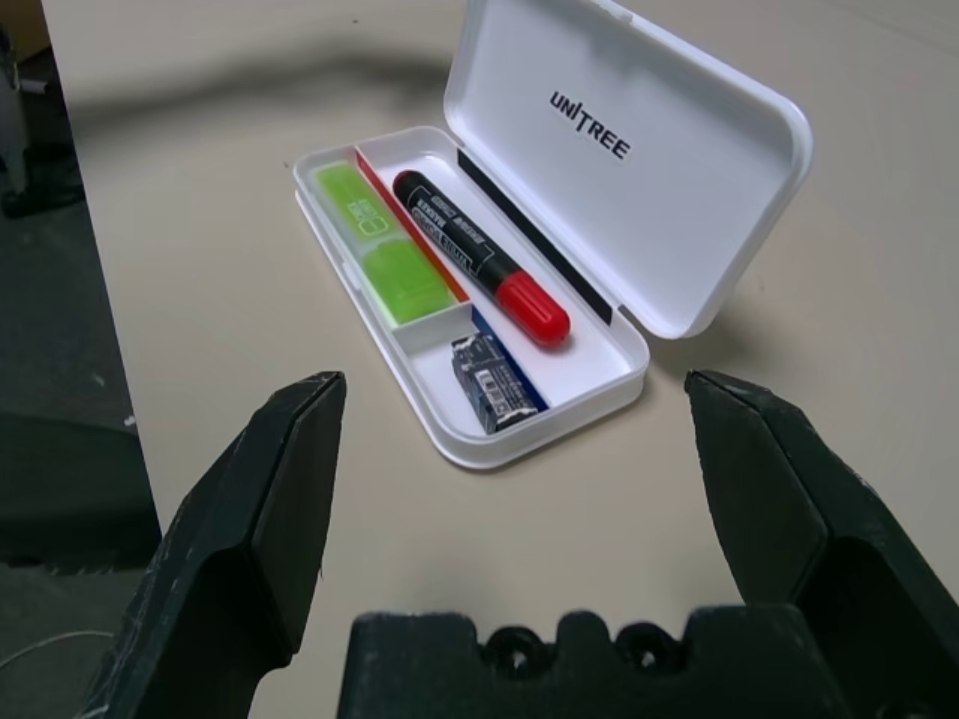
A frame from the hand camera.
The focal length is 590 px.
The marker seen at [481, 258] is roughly 0.017 metres across.
